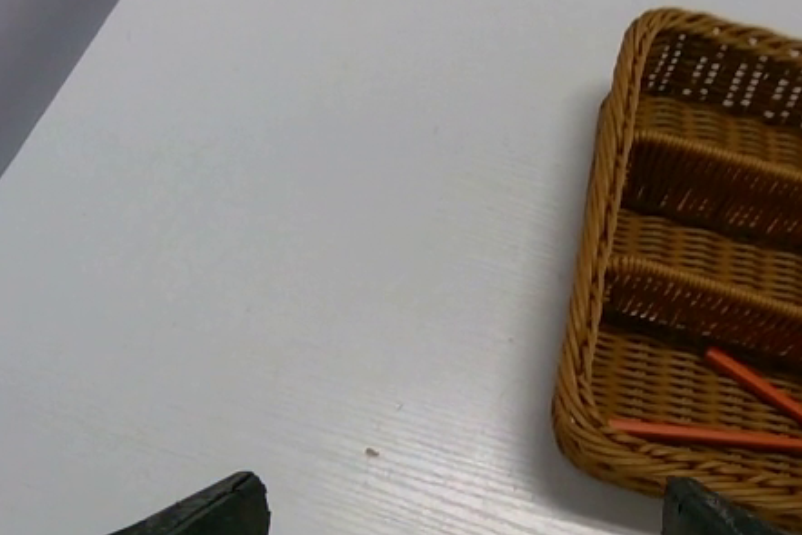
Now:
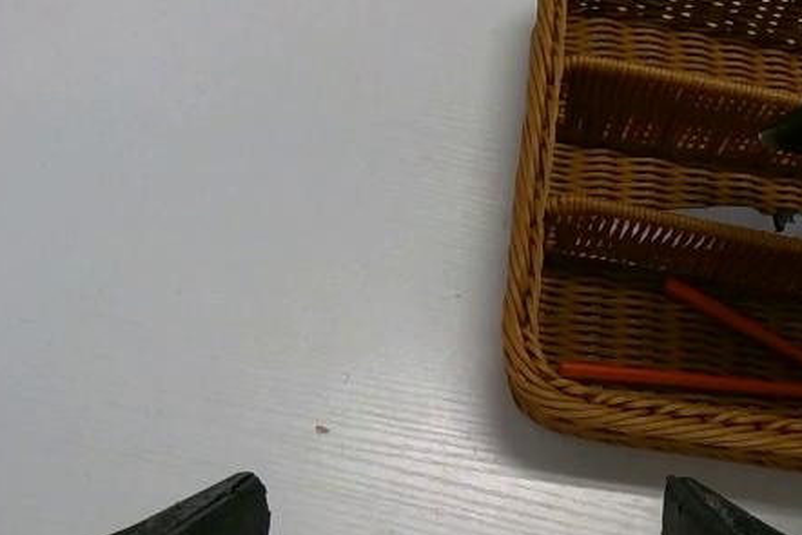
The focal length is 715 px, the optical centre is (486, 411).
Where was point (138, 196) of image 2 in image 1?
[221, 216]
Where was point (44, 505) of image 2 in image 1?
[101, 496]
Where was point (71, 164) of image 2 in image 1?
[162, 180]
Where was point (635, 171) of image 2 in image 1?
[688, 241]
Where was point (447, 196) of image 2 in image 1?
[508, 246]
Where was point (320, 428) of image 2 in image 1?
[369, 451]
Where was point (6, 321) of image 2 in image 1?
[85, 319]
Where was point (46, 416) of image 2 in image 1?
[112, 412]
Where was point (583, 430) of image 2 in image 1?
[621, 479]
